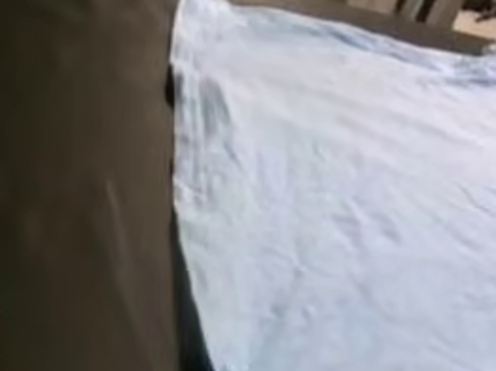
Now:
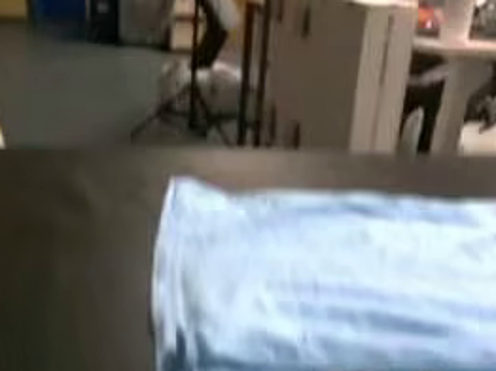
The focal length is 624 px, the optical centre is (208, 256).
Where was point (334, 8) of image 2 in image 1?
out of view
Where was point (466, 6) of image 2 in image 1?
out of view
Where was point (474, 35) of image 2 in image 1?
out of view
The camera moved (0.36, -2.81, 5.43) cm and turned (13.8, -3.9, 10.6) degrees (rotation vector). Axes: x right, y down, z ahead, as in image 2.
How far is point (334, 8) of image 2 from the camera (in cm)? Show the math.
In image 1: out of view, so can't triangulate
Depth: about 140.4 cm
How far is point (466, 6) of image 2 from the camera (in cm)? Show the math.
In image 1: out of view, so can't triangulate
Depth: about 138.6 cm
